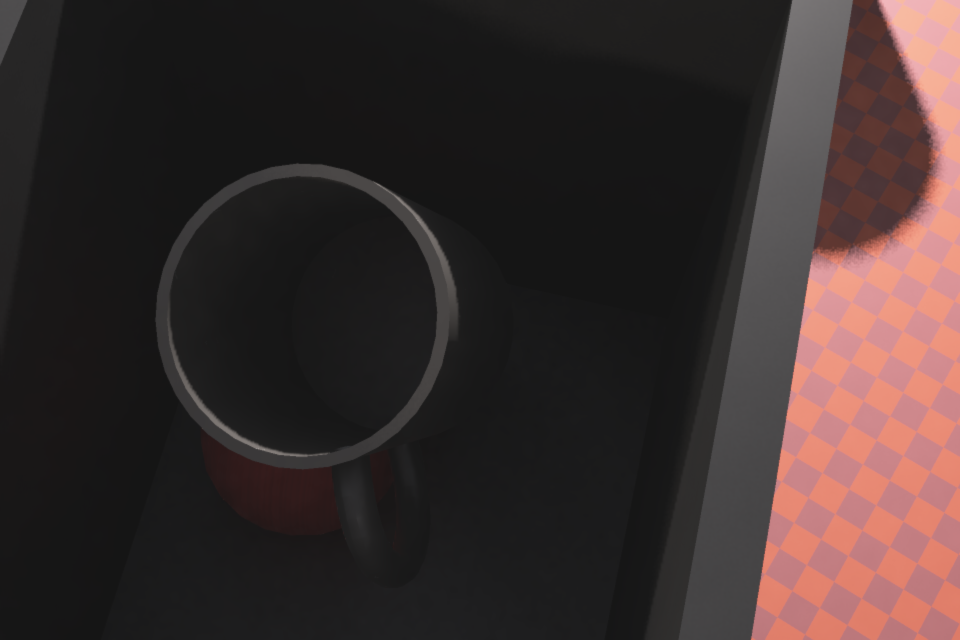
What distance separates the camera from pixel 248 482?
430 mm

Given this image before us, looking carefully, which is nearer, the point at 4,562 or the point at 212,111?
the point at 4,562

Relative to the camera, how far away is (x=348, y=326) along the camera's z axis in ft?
1.380

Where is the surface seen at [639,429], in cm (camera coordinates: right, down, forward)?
(6.0, 4.1, 50.0)

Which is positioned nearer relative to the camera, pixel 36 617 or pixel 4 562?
pixel 4 562

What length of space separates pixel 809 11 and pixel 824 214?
9.24 inches

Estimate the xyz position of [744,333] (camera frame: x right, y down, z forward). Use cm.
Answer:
(5.6, 0.3, 28.2)

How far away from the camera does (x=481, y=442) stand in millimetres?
497

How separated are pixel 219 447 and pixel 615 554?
14.9cm

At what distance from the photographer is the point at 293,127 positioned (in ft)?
1.439

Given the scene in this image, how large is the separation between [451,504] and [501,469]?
23 mm

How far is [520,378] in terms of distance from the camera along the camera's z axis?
50.6cm

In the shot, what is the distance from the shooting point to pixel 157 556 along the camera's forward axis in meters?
0.482

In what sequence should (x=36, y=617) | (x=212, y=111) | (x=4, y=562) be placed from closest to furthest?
1. (x=4, y=562)
2. (x=36, y=617)
3. (x=212, y=111)

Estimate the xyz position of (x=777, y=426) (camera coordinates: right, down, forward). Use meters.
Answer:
(0.061, 0.022, 0.275)

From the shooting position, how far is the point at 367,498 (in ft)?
1.091

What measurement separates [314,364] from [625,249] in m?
0.118

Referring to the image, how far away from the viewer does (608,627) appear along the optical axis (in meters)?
0.465

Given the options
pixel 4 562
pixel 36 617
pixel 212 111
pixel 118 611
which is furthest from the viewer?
pixel 118 611

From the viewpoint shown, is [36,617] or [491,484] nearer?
[36,617]

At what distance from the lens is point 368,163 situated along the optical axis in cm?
45.1

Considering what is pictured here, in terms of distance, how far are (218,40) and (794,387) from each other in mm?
251

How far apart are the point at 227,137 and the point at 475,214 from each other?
89 mm
